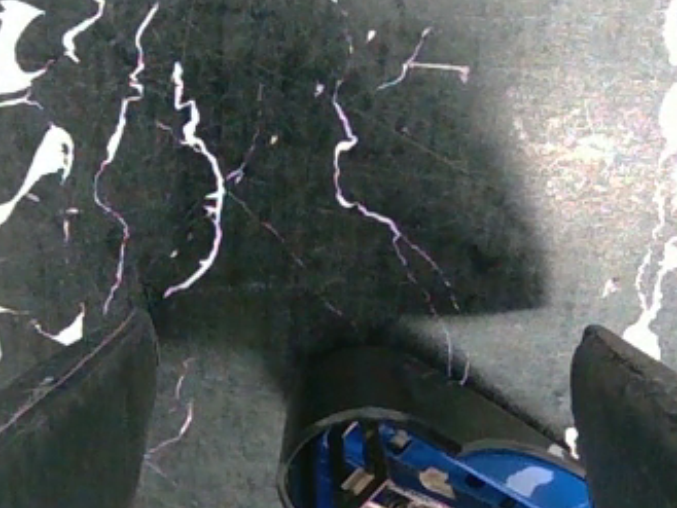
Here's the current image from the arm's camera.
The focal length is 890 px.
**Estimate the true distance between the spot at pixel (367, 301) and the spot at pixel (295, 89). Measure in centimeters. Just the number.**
4.0

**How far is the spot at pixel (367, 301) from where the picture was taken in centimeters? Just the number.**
15.6

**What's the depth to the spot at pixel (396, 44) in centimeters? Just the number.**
13.5

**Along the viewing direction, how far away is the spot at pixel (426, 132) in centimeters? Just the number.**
14.2

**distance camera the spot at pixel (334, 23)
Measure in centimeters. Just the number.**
13.3

